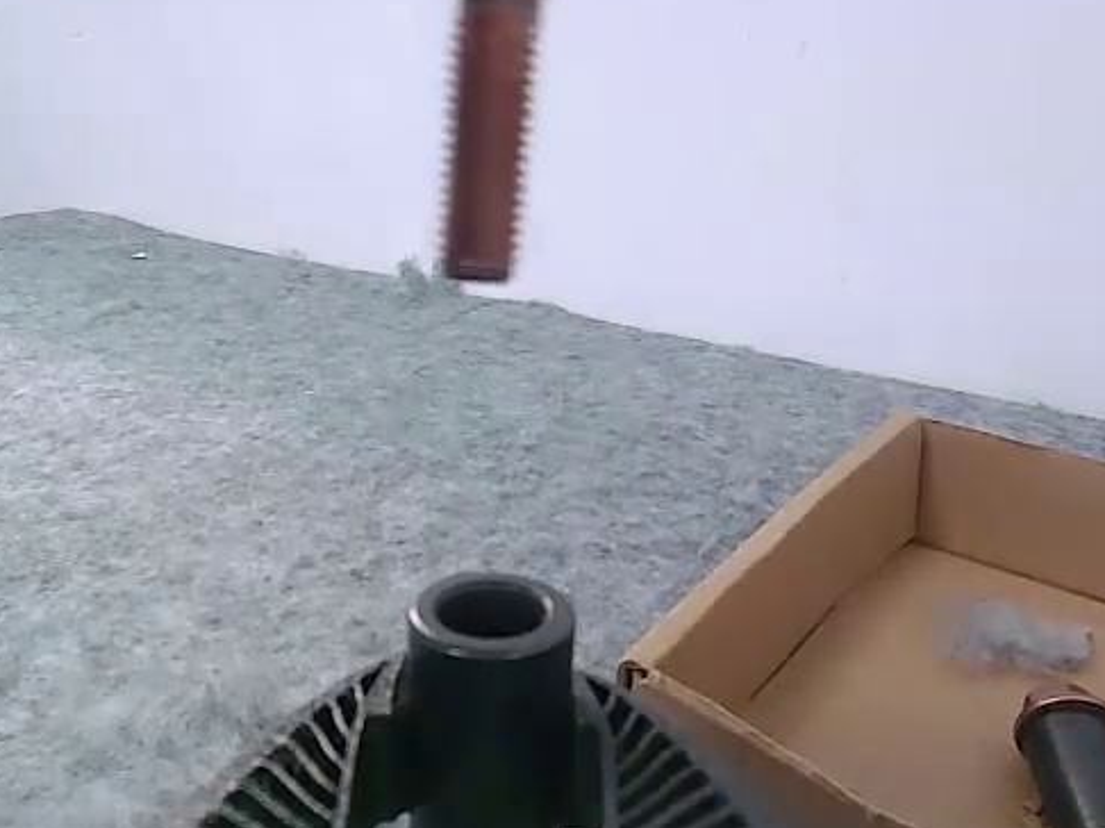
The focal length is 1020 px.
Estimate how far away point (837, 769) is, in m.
0.222
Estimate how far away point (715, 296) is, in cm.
46.7
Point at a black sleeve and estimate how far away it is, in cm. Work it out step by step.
Location: (489, 776)
Edge pixels: (403, 743), (576, 743)
Size in the image = 576 − 403 = 173 px
Physical size ≈ 1.9 cm
Depth = focal length × physical size ÷ size in the image = 1020 × 1.9 ÷ 173 = 11.2 cm
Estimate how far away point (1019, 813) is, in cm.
21.3
